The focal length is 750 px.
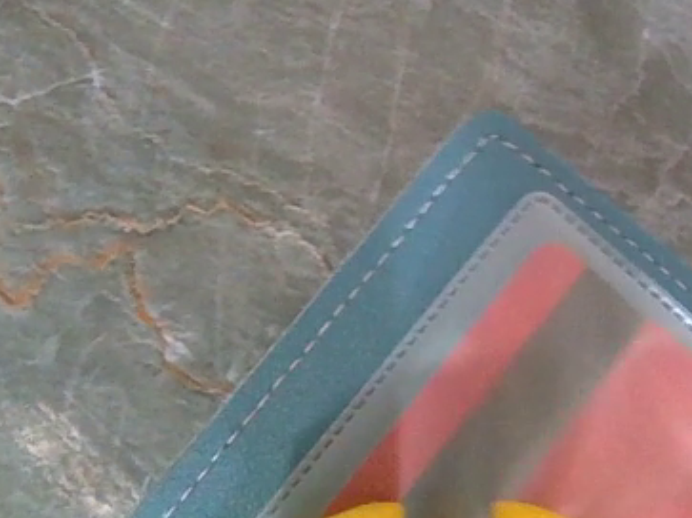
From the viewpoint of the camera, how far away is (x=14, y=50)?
0.367ft

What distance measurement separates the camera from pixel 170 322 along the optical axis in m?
0.106

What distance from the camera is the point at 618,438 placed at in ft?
0.317

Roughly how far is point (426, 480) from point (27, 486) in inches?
2.09

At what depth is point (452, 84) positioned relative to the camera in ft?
0.347

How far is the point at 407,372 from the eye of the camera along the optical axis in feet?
0.332

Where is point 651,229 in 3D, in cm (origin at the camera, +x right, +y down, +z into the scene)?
(4.3, -0.4, 10.1)

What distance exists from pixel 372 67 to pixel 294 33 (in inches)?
0.48

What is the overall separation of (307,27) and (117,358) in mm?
53

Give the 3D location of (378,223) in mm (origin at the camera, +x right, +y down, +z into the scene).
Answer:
(5, -5, 105)

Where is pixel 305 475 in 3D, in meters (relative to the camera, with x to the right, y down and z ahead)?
(-0.005, 0.029, 0.101)

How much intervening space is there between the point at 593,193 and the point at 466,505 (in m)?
0.047

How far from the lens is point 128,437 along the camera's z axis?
0.344 feet

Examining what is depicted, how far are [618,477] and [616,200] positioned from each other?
0.038 metres

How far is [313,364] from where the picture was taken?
0.103 meters

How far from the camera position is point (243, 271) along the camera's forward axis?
0.106 metres

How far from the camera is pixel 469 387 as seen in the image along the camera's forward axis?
10.0 cm

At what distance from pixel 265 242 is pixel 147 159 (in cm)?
2.0
